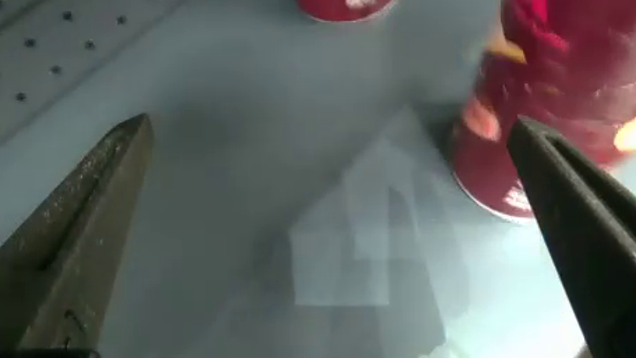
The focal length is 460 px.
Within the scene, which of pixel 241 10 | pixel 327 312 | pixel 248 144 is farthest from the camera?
pixel 241 10

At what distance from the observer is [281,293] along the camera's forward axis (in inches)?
7.61

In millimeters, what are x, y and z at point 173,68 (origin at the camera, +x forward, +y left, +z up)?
(257, 84, 64)

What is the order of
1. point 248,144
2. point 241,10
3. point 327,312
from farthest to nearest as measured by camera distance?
point 241,10 → point 248,144 → point 327,312

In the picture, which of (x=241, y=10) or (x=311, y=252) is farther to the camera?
(x=241, y=10)

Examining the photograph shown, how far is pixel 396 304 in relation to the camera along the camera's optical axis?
7.45 inches

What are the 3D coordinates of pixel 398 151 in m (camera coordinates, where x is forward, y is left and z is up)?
(0.223, -0.039, 0.014)

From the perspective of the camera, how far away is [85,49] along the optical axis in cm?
25.1

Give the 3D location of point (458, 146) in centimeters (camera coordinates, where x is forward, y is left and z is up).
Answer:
(20.3, -6.1, 1.4)

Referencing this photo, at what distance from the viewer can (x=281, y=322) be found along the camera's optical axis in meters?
0.19

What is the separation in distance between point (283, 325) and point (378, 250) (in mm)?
51

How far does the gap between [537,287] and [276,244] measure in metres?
0.11

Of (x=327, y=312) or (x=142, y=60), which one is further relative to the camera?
(x=142, y=60)

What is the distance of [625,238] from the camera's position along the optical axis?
3.36 inches

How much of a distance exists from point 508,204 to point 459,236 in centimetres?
2.4

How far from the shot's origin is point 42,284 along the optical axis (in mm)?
74

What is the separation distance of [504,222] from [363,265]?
0.215ft

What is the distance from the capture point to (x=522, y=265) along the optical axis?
19.7cm

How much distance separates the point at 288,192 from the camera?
21.5 cm

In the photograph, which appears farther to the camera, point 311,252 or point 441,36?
point 441,36

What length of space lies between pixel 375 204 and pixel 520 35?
100mm

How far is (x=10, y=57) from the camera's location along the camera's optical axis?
0.22m

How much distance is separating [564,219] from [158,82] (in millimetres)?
219
